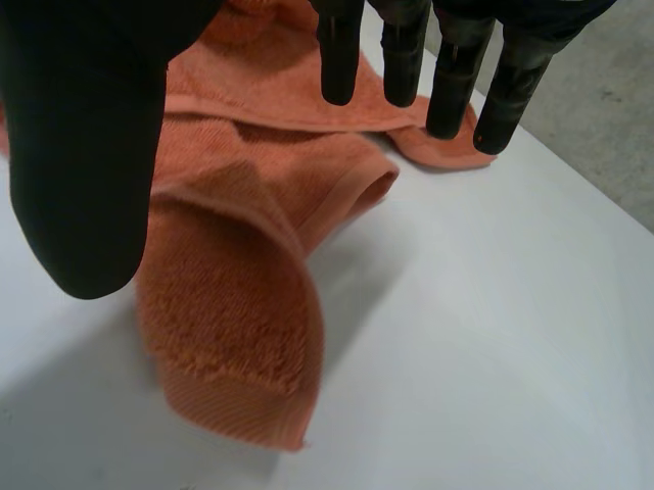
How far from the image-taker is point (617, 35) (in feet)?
1.850

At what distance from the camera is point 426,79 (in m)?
0.584

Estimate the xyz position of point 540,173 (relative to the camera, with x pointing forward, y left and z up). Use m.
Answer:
(0.563, -0.305, 0.097)

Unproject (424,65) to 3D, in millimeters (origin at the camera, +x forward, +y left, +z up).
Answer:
(621, -157, 273)

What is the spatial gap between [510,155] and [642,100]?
230 millimetres

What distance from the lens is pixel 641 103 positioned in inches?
22.97

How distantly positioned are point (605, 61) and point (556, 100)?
7.7 centimetres

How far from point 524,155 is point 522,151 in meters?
0.014

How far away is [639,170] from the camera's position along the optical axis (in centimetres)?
61.9

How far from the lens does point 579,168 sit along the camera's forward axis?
25.88 inches

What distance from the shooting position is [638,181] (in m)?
0.625

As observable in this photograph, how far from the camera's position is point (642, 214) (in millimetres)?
642

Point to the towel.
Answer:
(235, 276)

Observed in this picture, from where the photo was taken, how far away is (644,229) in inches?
24.91

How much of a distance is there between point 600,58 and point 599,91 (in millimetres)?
46
